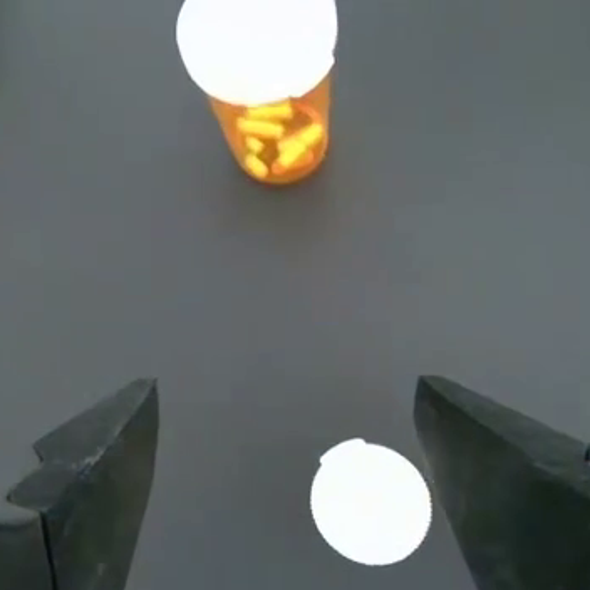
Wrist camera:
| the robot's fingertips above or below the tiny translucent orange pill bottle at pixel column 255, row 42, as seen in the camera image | below |
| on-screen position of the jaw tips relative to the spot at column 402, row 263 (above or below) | below |
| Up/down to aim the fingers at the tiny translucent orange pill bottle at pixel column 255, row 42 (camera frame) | up |
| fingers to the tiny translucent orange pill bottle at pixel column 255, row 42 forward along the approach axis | 8 centimeters |
